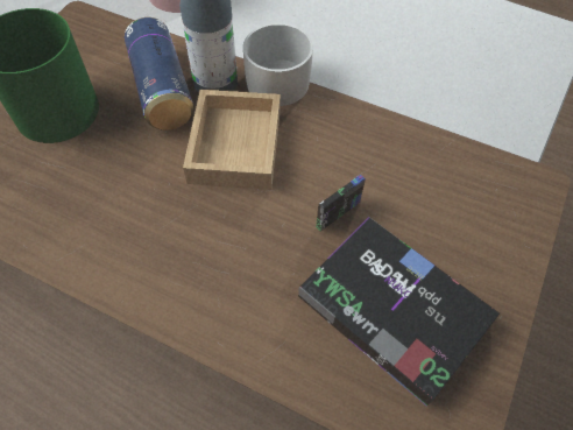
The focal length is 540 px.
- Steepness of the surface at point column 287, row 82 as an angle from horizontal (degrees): 89
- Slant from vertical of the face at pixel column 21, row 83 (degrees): 0
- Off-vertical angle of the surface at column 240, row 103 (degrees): 1
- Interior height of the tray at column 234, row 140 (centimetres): 2
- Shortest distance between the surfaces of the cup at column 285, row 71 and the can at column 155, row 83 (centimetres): 7
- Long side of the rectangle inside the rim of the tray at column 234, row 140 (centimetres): 9
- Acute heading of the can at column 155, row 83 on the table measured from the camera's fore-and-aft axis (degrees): 20
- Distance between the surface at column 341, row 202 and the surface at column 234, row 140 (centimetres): 14
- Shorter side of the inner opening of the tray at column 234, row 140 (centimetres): 7
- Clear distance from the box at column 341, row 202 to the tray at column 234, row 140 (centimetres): 6
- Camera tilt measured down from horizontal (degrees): 58
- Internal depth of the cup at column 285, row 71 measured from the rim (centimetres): 5
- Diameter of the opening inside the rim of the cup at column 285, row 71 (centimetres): 7
